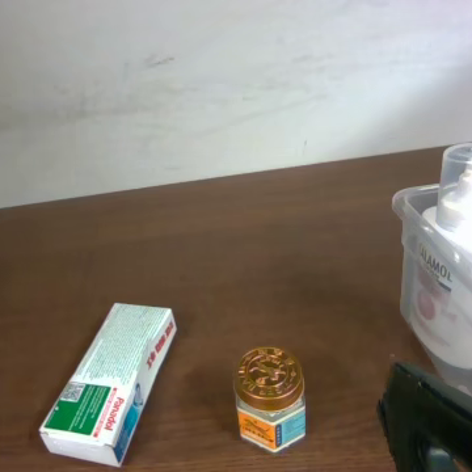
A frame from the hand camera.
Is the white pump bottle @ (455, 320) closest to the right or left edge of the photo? right
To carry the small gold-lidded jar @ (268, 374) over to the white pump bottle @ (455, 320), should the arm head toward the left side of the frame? no
